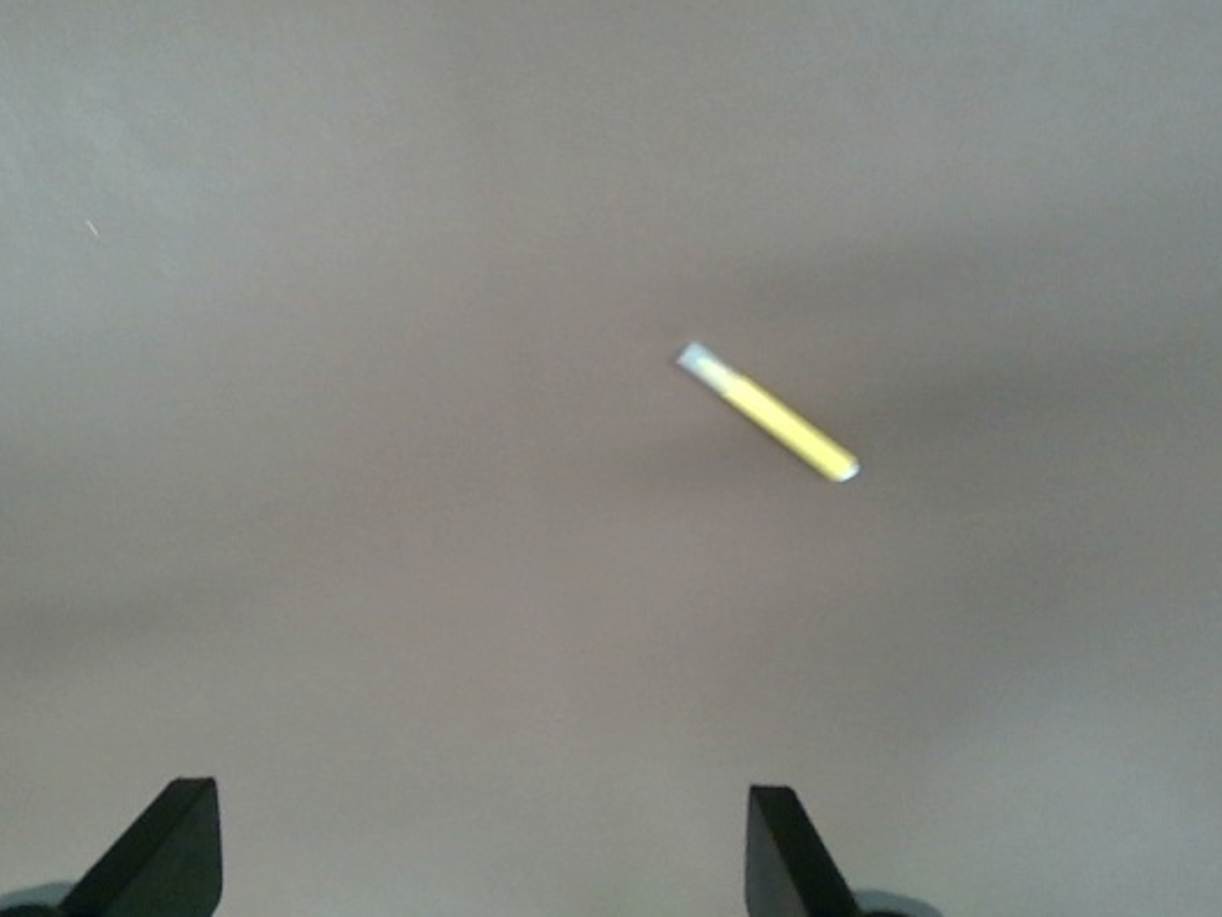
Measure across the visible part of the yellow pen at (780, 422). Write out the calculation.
Actual size ≈ 13.5 cm
Opposite edges: (683, 350), (852, 475)
Apparent size = √((852 − 683)² + (475 − 350)²) = 210 px
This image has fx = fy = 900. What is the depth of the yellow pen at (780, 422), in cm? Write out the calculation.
Distance = focal length × actual size ÷ apparent size = 900 × 13.5 ÷ 210 = 57.9 cm
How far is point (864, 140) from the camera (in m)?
0.500
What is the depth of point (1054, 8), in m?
0.482
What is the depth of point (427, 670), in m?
0.599
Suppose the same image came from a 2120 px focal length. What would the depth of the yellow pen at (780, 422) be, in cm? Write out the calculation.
Distance = focal length × actual size ÷ apparent size = 2120 × 13.5 ÷ 210 = 136.3 cm
